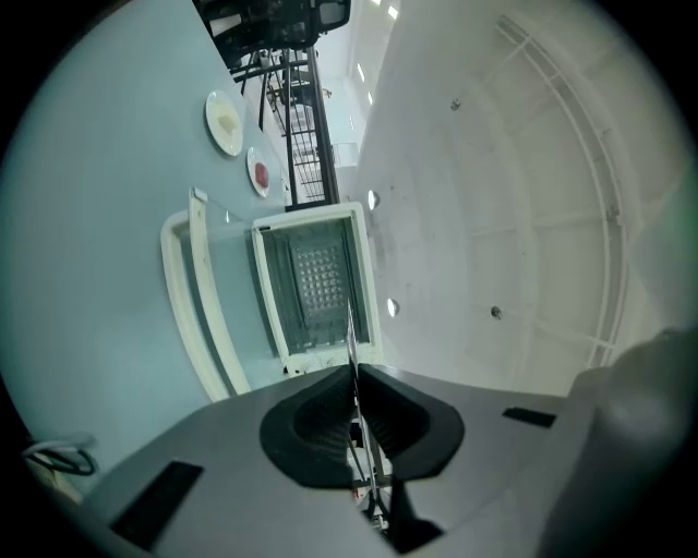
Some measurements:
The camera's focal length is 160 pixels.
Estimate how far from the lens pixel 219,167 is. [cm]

21.6

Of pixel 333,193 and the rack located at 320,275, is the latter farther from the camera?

no

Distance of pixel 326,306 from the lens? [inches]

23.5

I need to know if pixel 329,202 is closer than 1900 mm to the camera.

yes

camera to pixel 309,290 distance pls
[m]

0.581

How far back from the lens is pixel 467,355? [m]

2.988

